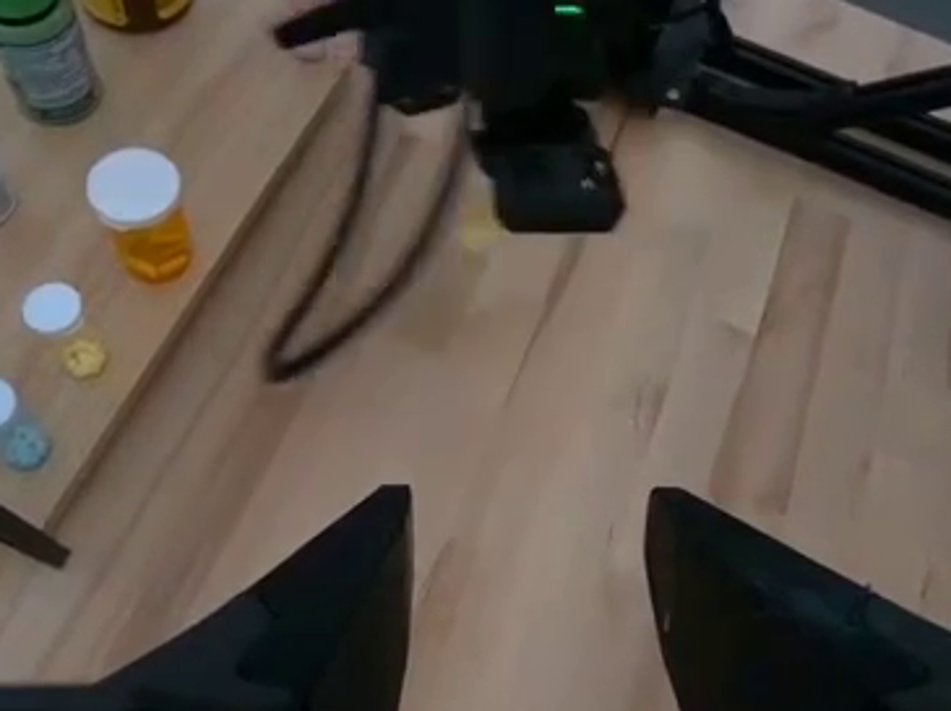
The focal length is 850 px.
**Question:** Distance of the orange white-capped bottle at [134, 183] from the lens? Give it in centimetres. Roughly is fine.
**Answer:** Roughly 42 centimetres.

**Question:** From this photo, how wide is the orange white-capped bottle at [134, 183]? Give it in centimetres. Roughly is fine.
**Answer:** Roughly 4 centimetres.

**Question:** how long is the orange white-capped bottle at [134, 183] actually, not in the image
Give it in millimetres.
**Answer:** Roughly 72 millimetres.

